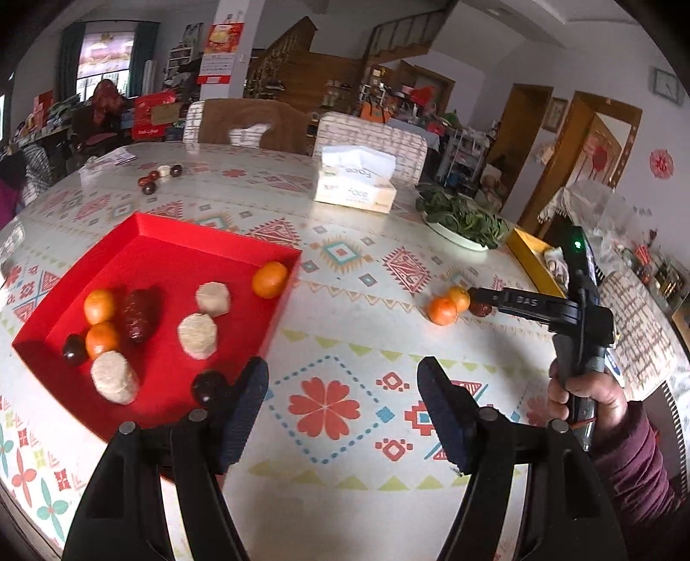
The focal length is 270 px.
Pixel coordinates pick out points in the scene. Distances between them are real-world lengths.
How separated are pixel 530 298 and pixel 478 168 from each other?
404.8 cm

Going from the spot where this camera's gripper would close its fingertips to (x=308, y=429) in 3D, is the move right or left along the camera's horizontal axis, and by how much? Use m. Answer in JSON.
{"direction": "left", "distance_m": 0.025}

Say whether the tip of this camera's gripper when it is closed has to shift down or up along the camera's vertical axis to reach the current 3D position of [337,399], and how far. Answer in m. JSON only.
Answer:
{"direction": "down", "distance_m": 0.050}

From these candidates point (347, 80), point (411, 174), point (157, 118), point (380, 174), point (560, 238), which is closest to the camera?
point (380, 174)

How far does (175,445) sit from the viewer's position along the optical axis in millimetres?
54

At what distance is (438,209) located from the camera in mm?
467

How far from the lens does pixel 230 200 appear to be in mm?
383

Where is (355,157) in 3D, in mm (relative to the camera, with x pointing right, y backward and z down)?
(21, -418, -230)

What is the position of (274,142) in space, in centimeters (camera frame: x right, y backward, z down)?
(-23.6, -79.1, -51.0)

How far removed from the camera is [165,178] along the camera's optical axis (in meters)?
0.403

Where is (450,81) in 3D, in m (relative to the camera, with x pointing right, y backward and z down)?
(1.875, -3.279, -3.660)

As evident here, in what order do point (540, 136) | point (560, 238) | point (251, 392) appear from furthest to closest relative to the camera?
1. point (540, 136)
2. point (560, 238)
3. point (251, 392)

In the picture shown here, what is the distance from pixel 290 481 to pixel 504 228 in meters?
0.545

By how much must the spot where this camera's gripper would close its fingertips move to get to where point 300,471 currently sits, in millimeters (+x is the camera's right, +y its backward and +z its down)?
(-28, -16, 86)

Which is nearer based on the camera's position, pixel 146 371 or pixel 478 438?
pixel 478 438

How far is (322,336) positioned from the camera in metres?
0.238

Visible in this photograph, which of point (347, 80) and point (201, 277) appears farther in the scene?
point (347, 80)

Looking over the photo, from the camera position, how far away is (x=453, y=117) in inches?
141.89

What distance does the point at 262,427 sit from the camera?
6.46 inches

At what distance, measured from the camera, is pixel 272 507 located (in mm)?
123

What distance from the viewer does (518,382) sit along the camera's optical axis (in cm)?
24.5

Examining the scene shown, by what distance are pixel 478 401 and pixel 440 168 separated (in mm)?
4150

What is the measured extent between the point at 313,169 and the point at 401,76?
4310mm

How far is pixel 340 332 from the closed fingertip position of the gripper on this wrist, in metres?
0.115

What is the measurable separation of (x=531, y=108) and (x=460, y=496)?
164.50 inches

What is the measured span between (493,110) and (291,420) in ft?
15.724

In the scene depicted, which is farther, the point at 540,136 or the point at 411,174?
the point at 540,136
